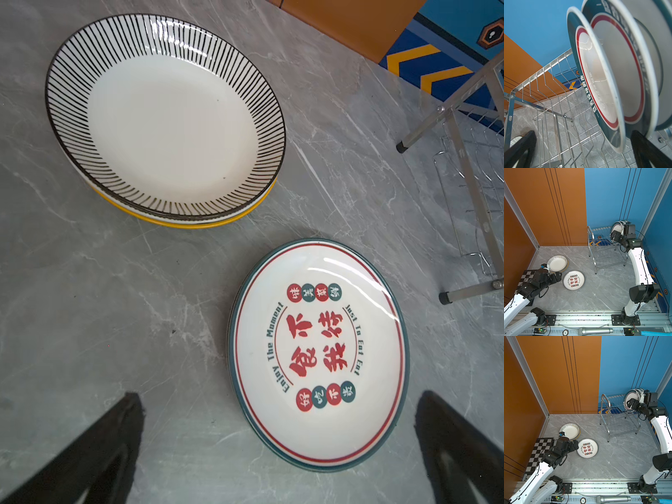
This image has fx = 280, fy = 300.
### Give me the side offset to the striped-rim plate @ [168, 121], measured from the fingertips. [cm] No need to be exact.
11 left

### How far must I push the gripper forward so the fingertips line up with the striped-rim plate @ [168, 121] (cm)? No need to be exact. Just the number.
24

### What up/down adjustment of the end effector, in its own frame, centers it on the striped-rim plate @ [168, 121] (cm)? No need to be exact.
7 up

